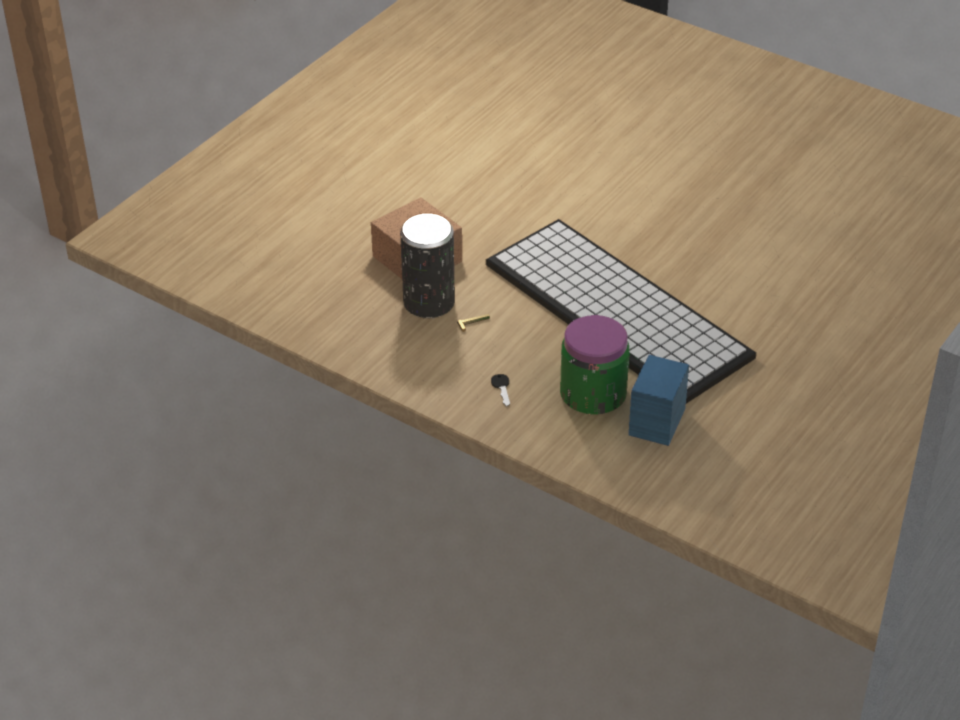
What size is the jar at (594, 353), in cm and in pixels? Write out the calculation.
True span: about 11.8 cm
Edges: (593, 414), (596, 315)
Apparent span = sqrt((596 - 593)^2 + (414 - 315)^2) = 99 px
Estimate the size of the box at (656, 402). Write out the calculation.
True span: about 9.9 cm
Edges: (647, 440), (668, 359)
Apparent span = sqrt((668 - 647)^2 + (440 - 359)^2) = 84 px
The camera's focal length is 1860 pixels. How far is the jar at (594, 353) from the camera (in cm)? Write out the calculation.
Depth = focal length * true span / apparent span = 1860 * 11.8 / 99 = 221.7 cm
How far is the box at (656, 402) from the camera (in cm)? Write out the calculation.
Depth = focal length * true span / apparent span = 1860 * 9.9 / 84 = 219.2 cm
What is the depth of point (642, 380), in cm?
215.4
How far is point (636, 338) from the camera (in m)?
2.296
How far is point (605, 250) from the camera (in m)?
2.429
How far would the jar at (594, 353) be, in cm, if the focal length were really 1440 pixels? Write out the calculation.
Depth = focal length * true span / apparent span = 1440 * 11.8 / 99 = 171.6 cm
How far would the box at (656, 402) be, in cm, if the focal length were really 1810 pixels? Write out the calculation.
Depth = focal length * true span / apparent span = 1810 * 9.9 / 84 = 213.3 cm
